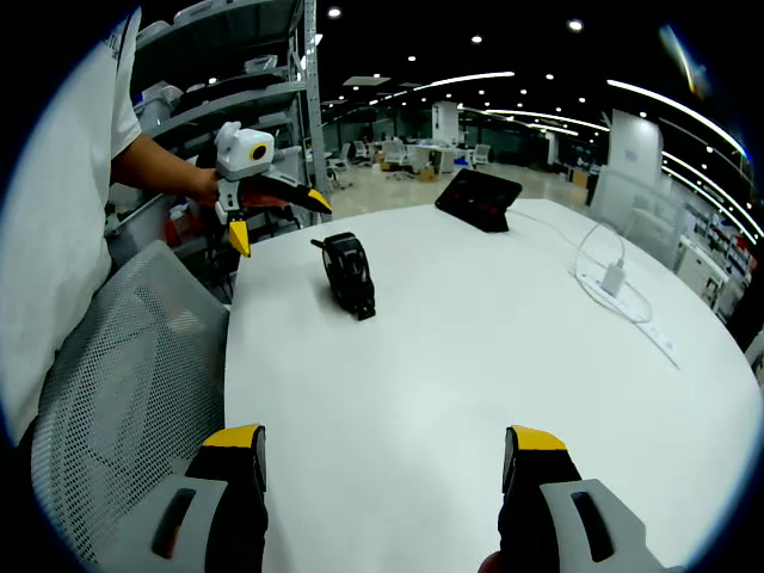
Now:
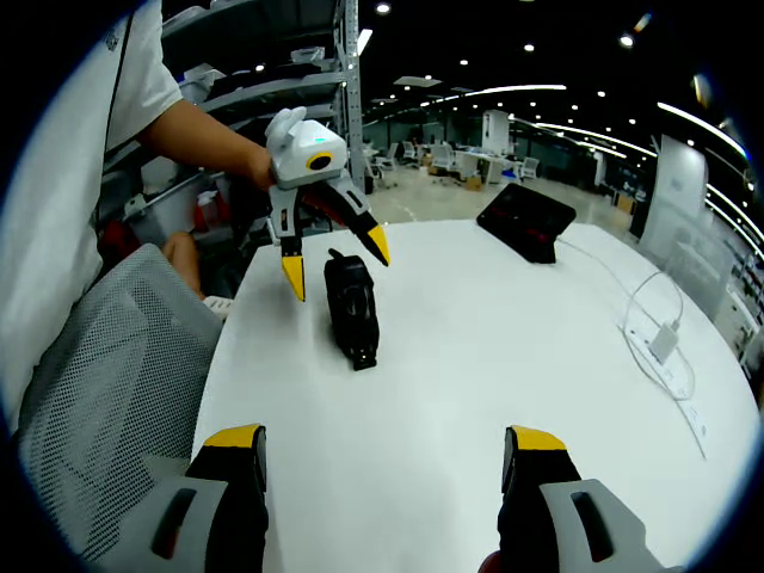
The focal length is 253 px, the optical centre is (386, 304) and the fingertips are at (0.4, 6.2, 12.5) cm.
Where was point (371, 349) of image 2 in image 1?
[369, 302]
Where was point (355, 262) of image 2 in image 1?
[346, 236]
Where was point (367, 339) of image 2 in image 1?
[365, 295]
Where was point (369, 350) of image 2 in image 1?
[368, 303]
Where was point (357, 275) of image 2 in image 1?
[351, 244]
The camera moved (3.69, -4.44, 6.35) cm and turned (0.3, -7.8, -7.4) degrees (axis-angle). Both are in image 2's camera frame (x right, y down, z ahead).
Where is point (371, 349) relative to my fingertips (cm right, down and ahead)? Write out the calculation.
In image 1: (369, 302)
Lens distortion: small
Without the rotation = (369, 302) rotated by (-0.3, 7.8, 7.4) degrees = (404, 303)
Disparity in y = 303 - 349 = -46 px
Pixels from centre = 303 - 304 = -1 px
Depth = (focal length * move down - pixels from centre * move ahead) / disparity = (253 * (-4.44) - (-1) * 6.35) / (-46) = (-1123.32 - (-6.35)) / (-46) = -1116.97 / (-46) = 24.3 cm
Right of the camera = (x - centre x) * depth / focal length = (371 - 386) * 24.3 / 253 = -1.4 cm
Down from the camera = (y - centre y) * depth / focal length = (349 - 304) * 24.3 / 253 = 4.3 cm
From the fingertips = (right, down, depth) - fingertips = (-1.4, 4.3, 24.3) - (0.4, 6.2, 12.5) = (-1.8, -1.9, 11.8) cm
Would closing now pinch that exact spot? no
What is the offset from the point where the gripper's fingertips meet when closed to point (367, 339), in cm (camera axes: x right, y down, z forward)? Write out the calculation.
In image 1: (365, 295)
Lens distortion: small
Without the rotation = (365, 295) rotated by (-0.3, 7.8, 7.4) degrees = (401, 296)
Disparity in y = 296 - 339 = -43 px
Pixels from centre = 296 - 304 = -8 px
Depth = (focal length * move down - pixels from centre * move ahead) / disparity = (253 * (-4.44) - (-8) * 6.35) / (-43) = (-1123.32 - (-50.8)) / (-43) = -1072.52 / (-43) = 24.9 cm
Right of the camera = (x - centre x) * depth / focal length = (367 - 386) * 24.9 / 253 = -1.9 cm
Down from the camera = (y - centre y) * depth / focal length = (339 - 304) * 24.9 / 253 = 3.4 cm
From the fingertips = (right, down, depth) - fingertips = (-1.9, 3.4, 24.9) - (0.4, 6.2, 12.5) = (-2.3, -2.8, 12.4) cm
Would closing now pinch that exact spot? no
